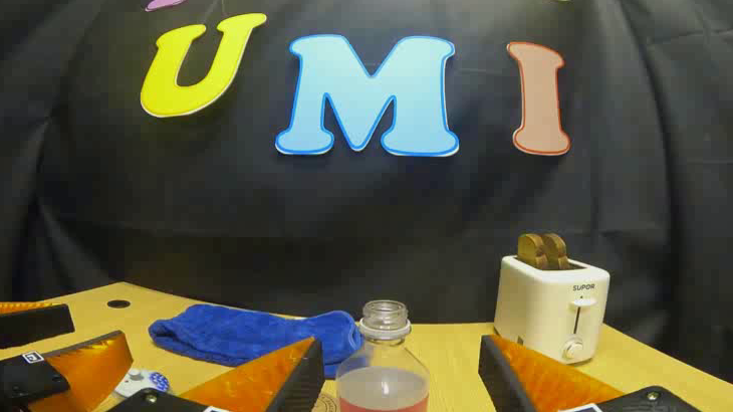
Operator: From where this photo was taken, how far away is the white toaster at pixel (x=553, y=305)? Answer in centimetres. A rough figure will do.
Robot: 30
Operator: Roughly how much farther back than the blue towel at pixel (x=238, y=334) is point (x=298, y=26)? Answer in centimetres. A rough figure will do.
Robot: 19
Operator: Depth-wise, point (x=265, y=205) or point (x=364, y=330): which comes first?
Robot: point (x=364, y=330)
